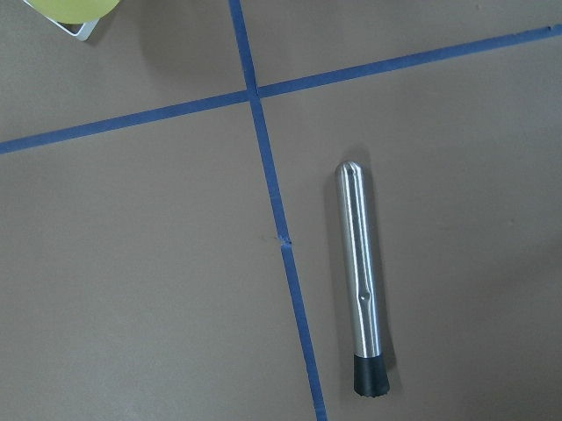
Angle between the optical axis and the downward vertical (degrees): 6°
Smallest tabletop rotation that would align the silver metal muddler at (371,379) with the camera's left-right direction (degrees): 85°
